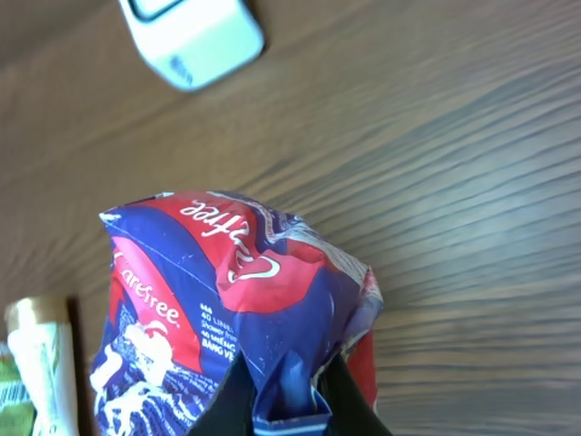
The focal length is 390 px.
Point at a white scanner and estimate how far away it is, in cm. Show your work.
Position in the image: (199, 38)
Edges: (137, 45), (263, 45)
Size in pixels = 263 - 137 = 126 px
Physical size ~ 9.9 cm
Depth = focal length * physical size / size in pixels = 390 * 9.9 / 126 = 30.6 cm
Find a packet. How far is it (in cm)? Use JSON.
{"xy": [236, 288], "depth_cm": 8.9}
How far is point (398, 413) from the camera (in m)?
0.23
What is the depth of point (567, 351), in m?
0.20
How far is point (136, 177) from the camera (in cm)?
36.3
